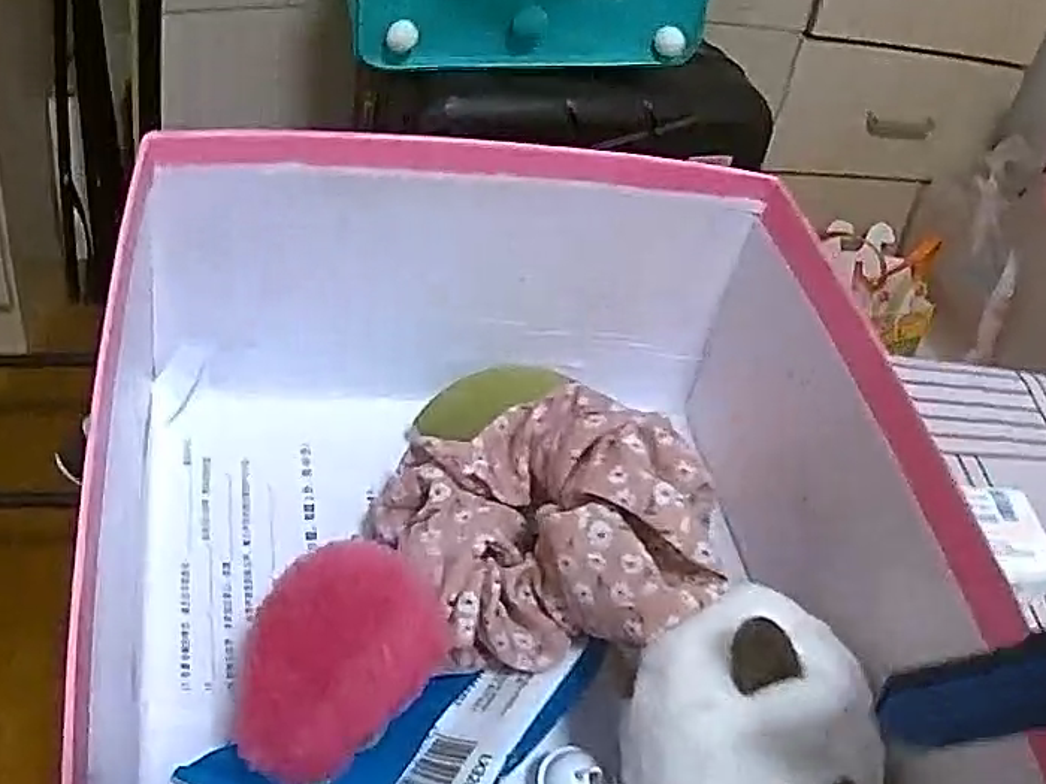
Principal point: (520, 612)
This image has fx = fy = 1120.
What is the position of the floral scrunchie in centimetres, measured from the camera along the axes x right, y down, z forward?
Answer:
(0.9, -0.7, 27.7)
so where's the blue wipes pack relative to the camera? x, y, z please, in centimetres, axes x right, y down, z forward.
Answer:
(-1.7, 5.1, 27.4)
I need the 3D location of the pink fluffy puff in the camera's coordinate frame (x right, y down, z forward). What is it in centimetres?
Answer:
(-4.4, 2.3, 25.1)
